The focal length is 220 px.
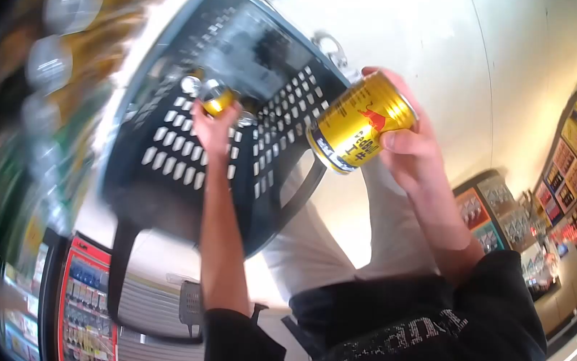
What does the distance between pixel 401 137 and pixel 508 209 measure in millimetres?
2024

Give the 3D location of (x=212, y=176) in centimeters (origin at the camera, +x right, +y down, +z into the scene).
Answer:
(-14.0, -0.7, 39.7)

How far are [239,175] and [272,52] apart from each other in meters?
0.437

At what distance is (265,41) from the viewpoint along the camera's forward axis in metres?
0.650

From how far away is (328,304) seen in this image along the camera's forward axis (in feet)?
1.402

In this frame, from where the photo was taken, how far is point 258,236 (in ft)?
1.697

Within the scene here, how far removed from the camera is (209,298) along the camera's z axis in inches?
11.98

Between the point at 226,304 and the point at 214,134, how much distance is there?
30.0cm

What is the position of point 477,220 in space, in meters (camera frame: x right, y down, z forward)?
(1.584, 0.339, 1.351)

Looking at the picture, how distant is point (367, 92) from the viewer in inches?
6.31

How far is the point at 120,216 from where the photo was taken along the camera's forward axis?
0.359 meters

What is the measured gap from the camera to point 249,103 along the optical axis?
0.808 m

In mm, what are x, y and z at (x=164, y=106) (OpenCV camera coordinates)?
(-357, -209, 541)

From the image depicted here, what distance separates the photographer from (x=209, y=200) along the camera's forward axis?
14.91 inches

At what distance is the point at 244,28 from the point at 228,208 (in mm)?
597

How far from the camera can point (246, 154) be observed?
2.297 ft
